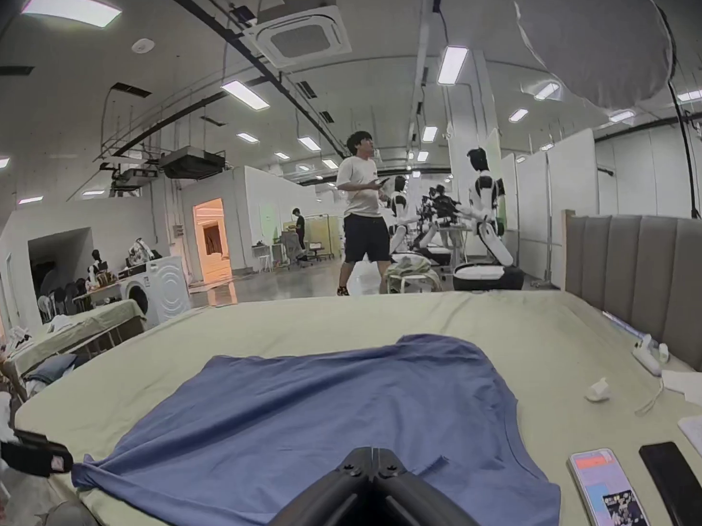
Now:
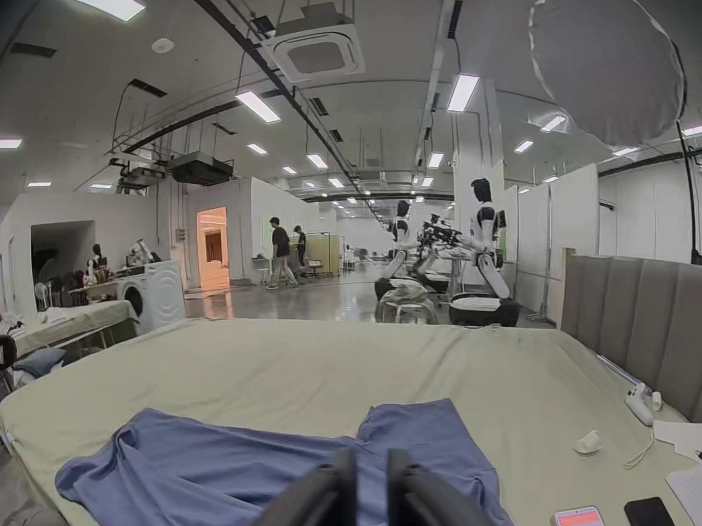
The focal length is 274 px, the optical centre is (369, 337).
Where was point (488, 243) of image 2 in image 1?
[488, 211]
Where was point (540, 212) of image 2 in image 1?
[539, 180]
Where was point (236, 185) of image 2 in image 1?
[229, 176]
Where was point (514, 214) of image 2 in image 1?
[512, 183]
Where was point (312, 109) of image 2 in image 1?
[300, 92]
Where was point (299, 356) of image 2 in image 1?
[307, 330]
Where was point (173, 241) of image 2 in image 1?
[171, 238]
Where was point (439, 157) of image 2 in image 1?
[433, 130]
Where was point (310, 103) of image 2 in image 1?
[298, 87]
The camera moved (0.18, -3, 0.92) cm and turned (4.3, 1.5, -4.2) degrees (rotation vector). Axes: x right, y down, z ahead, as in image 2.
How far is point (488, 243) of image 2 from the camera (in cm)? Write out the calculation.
In image 1: (488, 211)
Lens distortion: too large to triangulate
Estimated depth ~ 228.9 cm
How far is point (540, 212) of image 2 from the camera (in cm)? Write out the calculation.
In image 1: (539, 180)
Lens distortion: too large to triangulate
Estimated depth ~ 292.2 cm
